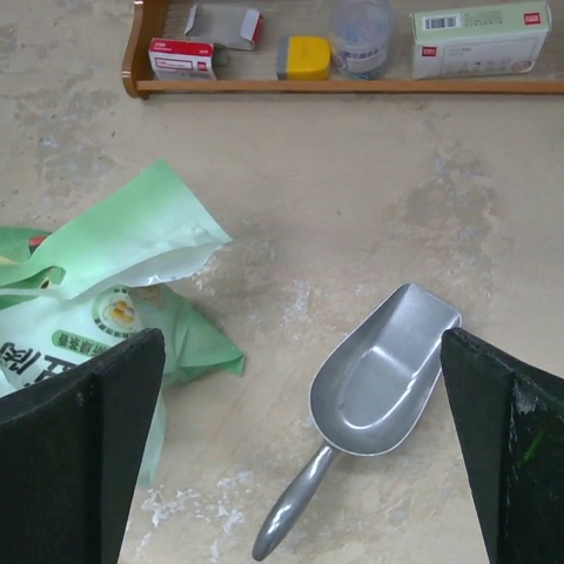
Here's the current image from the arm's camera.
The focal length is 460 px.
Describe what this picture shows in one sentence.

A metal scoop and a green and white bag lie on a worn, beige surface between two dark gripper fingers, with a wooden shelf or tray of small boxes and other items at the top.

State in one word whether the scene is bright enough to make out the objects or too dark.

Bright

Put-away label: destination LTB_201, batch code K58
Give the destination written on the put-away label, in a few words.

LTB_201

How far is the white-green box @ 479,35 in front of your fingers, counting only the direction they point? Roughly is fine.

13 inches ahead.

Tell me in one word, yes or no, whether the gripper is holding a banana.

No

